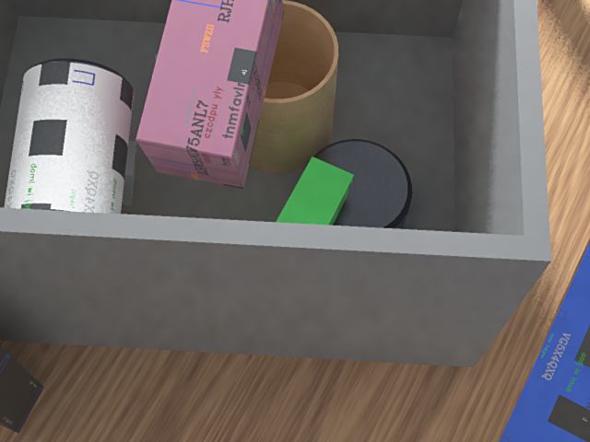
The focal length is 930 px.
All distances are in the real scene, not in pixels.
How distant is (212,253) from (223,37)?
152mm

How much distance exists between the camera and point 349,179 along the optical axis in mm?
671

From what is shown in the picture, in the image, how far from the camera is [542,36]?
800 mm

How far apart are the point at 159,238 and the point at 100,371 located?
23.2 cm

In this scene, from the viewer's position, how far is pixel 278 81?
0.772 m

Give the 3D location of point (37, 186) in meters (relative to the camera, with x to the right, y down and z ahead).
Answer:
(-0.160, -0.021, 0.578)

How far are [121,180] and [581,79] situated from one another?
40.4 centimetres

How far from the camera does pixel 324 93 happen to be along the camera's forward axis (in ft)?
2.164

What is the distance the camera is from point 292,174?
0.743 metres

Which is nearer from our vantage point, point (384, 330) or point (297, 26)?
point (384, 330)

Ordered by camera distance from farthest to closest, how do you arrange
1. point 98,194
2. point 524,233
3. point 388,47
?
point 388,47, point 98,194, point 524,233

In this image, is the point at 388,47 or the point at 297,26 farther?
the point at 388,47

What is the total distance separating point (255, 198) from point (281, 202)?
2.1 centimetres

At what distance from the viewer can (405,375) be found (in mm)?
682

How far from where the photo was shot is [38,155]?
0.585m

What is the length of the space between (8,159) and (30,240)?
271 millimetres

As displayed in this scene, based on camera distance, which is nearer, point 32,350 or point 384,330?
point 384,330

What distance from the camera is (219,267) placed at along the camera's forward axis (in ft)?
1.705

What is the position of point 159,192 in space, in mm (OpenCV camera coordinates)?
(-108, -22, 736)

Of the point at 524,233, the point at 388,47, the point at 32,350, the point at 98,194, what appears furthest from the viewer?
the point at 388,47

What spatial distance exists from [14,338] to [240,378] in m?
0.169

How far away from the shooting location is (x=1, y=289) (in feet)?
1.898

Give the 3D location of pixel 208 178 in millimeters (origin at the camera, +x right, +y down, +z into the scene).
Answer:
(-57, -29, 619)
